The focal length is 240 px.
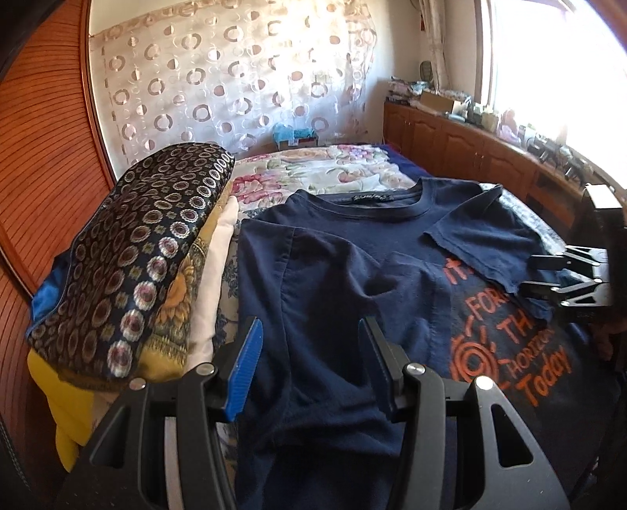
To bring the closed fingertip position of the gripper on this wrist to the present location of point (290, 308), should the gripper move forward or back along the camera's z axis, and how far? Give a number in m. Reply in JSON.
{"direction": "forward", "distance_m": 0.055}

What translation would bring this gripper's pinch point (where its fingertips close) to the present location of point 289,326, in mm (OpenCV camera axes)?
(-16, 13, 40)

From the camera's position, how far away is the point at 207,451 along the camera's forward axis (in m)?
0.04

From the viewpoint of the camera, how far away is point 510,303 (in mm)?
182

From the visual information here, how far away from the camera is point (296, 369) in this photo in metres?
0.14

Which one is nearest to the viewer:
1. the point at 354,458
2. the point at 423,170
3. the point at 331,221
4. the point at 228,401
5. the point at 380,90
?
the point at 228,401

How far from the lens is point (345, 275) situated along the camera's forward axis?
0.20 metres

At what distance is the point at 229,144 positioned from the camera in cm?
168.7

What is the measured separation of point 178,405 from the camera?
0.05 meters

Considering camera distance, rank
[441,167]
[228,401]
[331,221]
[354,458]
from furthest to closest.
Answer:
[441,167], [331,221], [354,458], [228,401]

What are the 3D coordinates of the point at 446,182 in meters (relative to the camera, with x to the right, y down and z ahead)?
(0.208, -0.120, 0.313)

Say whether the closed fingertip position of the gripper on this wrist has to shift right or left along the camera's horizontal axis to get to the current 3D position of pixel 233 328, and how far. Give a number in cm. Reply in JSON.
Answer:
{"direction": "left", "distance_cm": 6.3}

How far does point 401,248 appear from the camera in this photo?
0.24m

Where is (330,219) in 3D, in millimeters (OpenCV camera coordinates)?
(22, -49, 278)

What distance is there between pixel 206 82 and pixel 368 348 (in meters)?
1.97

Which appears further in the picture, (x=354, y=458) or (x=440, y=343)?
(x=440, y=343)

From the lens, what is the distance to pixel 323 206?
0.971ft

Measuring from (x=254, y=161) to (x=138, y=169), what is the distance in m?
1.01

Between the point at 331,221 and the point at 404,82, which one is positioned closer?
the point at 331,221

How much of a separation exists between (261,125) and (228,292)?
6.095ft

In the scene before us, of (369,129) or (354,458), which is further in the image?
(369,129)

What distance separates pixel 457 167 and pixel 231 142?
169.6 cm

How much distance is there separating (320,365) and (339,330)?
3.0 centimetres

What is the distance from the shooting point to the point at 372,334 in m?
0.10

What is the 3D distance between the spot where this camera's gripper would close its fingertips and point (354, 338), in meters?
0.04

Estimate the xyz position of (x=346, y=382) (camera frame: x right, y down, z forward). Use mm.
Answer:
(22, 77, 137)

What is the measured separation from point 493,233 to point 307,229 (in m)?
0.25
